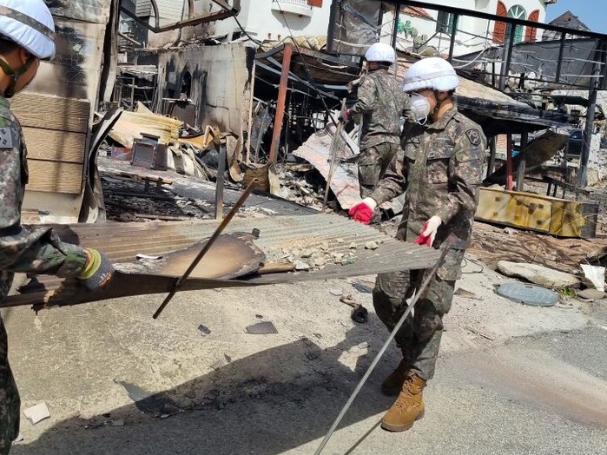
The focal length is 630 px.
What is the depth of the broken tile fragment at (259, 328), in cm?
485.9
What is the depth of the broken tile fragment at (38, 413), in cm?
338.5
